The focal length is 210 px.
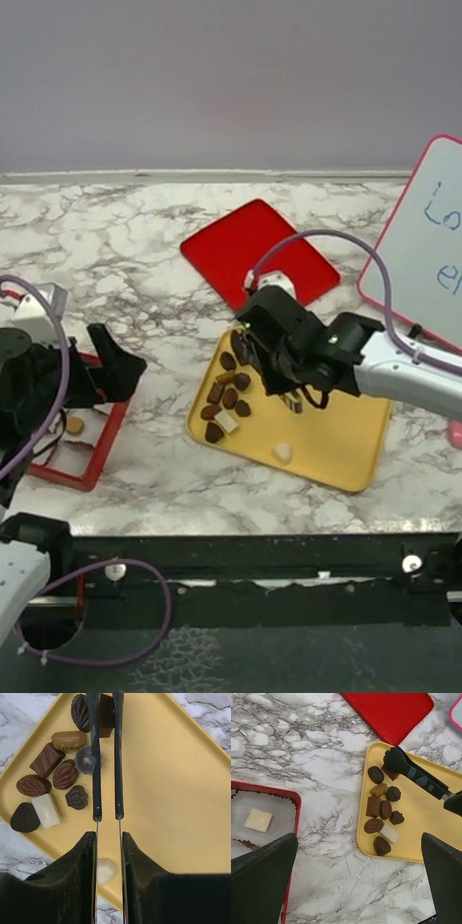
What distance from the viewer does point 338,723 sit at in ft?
1.290

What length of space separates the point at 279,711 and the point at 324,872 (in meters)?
0.273

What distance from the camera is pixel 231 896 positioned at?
0.080 meters

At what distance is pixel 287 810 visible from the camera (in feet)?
1.047

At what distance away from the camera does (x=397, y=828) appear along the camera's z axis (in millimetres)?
391

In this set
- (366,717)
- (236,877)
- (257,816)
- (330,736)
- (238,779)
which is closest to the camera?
(236,877)

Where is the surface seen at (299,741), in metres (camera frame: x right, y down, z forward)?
(-0.076, -0.112, 0.359)

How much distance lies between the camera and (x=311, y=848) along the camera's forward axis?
0.331 meters

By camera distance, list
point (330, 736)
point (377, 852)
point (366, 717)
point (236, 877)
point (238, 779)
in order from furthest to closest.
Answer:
point (366, 717) > point (330, 736) > point (377, 852) > point (238, 779) > point (236, 877)

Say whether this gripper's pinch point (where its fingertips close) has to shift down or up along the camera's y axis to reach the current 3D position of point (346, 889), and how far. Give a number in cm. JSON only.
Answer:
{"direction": "down", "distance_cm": 11.0}

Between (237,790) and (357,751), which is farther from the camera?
(357,751)

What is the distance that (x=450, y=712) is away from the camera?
479mm

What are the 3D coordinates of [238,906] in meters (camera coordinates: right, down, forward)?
(-0.042, 0.038, 0.084)

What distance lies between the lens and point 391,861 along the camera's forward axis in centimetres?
37.6

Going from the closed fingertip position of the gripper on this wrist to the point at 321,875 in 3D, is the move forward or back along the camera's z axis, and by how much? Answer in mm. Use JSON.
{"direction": "forward", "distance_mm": 179}

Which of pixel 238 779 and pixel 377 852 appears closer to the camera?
pixel 238 779

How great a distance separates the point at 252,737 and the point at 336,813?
6.82 inches

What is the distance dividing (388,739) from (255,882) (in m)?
0.392

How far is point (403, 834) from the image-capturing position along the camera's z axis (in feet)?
1.291

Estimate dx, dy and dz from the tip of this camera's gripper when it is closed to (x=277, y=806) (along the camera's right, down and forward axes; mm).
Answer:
(-108, -23, 166)

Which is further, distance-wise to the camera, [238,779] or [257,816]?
[238,779]

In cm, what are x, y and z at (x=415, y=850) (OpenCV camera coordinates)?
(13.6, 8.2, 39.8)

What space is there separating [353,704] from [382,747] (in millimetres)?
99

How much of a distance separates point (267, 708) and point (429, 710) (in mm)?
363

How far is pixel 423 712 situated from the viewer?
0.479 meters

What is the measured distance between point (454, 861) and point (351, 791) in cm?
29.4

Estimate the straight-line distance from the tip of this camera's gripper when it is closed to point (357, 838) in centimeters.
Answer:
20.2
